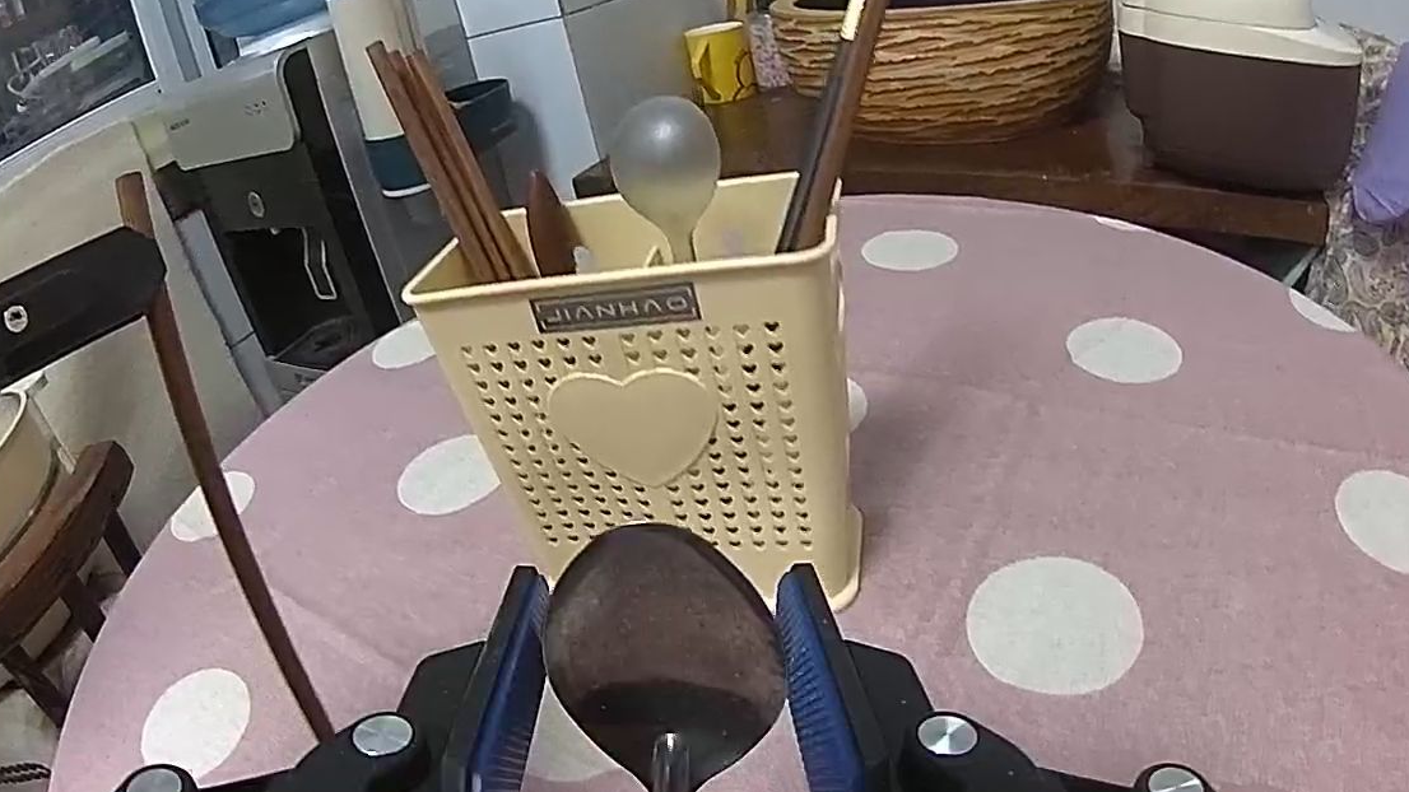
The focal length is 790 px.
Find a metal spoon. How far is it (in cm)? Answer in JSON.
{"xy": [664, 150], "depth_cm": 22.9}
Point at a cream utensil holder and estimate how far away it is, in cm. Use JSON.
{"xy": [643, 386], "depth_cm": 24.7}
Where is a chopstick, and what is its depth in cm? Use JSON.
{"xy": [849, 80], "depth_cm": 23.6}
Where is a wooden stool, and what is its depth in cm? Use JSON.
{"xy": [35, 576], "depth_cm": 41.3}
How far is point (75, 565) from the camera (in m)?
0.455
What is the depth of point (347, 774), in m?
0.068
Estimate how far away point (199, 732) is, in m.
0.295
